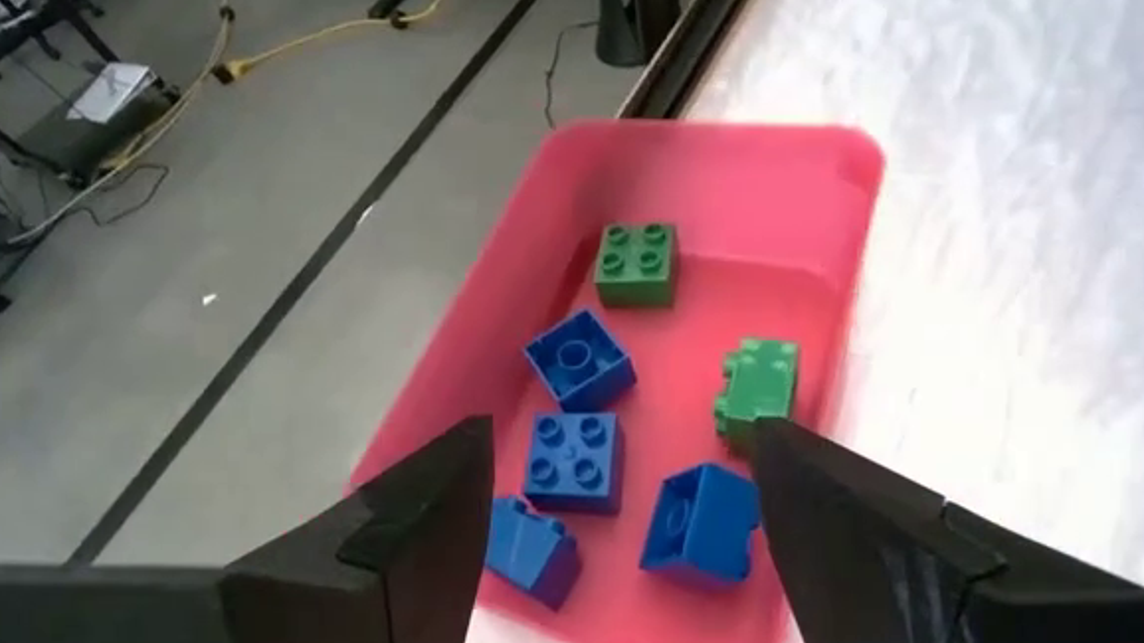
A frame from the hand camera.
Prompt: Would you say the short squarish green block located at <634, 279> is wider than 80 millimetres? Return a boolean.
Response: false

